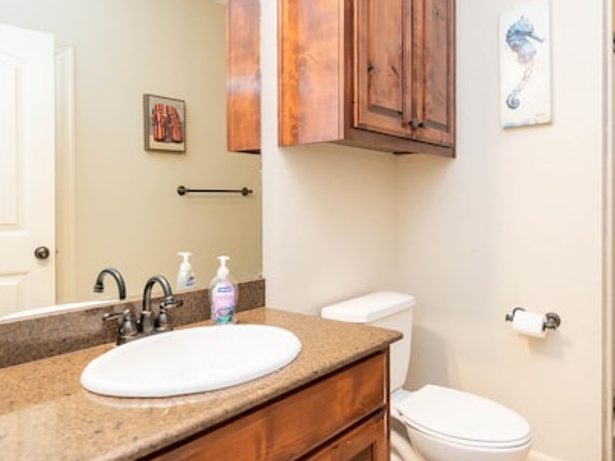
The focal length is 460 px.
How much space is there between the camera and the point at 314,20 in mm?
1450

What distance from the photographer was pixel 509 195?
188 cm

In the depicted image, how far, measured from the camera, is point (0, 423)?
0.78m

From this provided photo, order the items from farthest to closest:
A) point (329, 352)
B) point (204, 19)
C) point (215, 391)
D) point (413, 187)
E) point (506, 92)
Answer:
point (413, 187), point (506, 92), point (204, 19), point (329, 352), point (215, 391)

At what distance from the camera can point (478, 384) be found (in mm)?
2027

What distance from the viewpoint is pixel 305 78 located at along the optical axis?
149cm

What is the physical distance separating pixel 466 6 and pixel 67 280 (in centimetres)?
186

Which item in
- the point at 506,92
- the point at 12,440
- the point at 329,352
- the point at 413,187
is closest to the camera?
the point at 12,440

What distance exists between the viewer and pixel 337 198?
1867mm

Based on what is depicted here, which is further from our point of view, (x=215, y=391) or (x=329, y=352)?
(x=329, y=352)

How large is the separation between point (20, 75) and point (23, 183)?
0.24m

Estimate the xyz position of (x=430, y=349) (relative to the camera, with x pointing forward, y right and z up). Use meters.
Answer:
(2.18, 0.59, -0.56)

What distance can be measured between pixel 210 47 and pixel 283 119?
1.03 ft

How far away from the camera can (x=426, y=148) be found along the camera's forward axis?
1825 millimetres

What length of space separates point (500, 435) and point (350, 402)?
24.5 inches

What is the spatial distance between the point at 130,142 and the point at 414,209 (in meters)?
1.33

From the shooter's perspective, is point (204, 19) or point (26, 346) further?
point (204, 19)

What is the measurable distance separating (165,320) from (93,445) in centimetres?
56

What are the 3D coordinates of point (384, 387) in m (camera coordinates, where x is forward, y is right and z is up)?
(1.21, 0.20, -0.40)

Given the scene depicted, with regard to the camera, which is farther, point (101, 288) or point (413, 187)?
point (413, 187)

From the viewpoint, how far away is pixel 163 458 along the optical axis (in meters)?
0.74

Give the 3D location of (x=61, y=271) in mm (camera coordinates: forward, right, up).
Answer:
(1184, -590, -96)

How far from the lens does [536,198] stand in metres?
1.80
